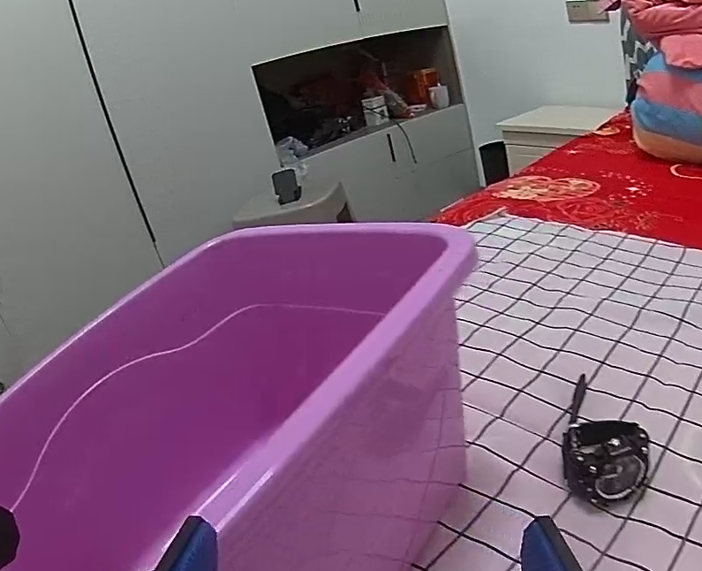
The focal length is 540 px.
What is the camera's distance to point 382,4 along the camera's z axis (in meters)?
1.95

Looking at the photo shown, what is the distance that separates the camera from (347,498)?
0.788 ft

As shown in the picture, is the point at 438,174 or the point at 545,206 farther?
the point at 438,174

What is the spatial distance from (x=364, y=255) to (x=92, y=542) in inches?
11.62

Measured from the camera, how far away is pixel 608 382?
17.34 inches

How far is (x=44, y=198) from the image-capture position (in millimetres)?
1320

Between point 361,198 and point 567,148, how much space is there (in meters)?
0.95

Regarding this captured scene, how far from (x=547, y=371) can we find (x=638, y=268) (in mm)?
259

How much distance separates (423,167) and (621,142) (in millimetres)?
1121

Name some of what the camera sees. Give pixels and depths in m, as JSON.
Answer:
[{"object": "black wristwatch", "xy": [604, 461], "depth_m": 0.318}]

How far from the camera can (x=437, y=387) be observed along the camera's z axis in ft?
1.02

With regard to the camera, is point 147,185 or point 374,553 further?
point 147,185

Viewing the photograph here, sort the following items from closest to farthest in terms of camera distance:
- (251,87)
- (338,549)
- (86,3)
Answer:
1. (338,549)
2. (86,3)
3. (251,87)

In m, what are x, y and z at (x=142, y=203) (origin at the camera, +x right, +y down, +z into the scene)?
(-0.609, -0.261, 1.517)

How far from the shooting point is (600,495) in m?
0.33

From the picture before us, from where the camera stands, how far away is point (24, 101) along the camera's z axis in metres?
1.22

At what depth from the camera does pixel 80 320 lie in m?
1.45

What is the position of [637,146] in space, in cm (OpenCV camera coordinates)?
(67.1, -36.5, 114.8)
